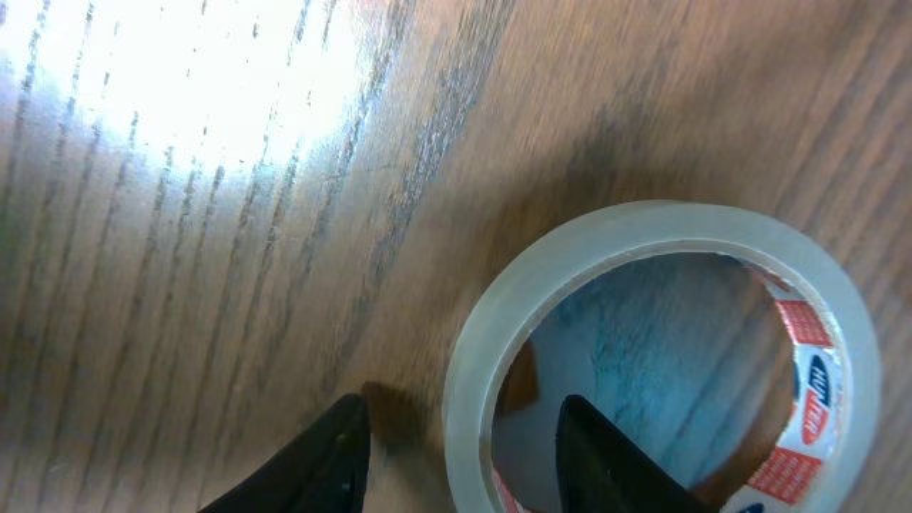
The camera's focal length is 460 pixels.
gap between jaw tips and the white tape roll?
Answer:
5.1 cm
